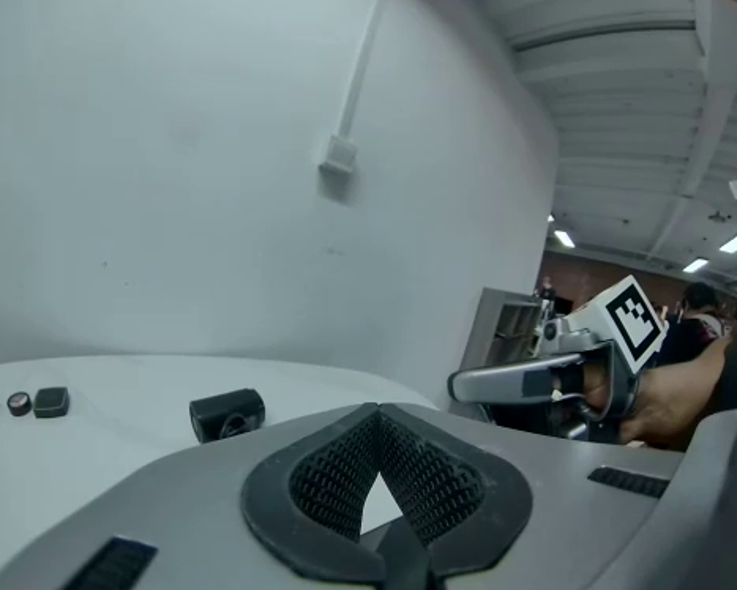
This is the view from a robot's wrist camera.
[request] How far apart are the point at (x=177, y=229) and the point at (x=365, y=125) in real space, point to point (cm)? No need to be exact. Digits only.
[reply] 59
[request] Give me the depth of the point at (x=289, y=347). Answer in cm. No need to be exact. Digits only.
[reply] 69
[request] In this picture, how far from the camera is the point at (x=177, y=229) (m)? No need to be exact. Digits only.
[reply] 0.45
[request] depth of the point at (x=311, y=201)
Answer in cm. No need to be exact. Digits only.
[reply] 61
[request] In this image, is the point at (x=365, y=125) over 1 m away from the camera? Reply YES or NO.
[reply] NO
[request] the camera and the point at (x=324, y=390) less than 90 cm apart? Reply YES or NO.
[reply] YES
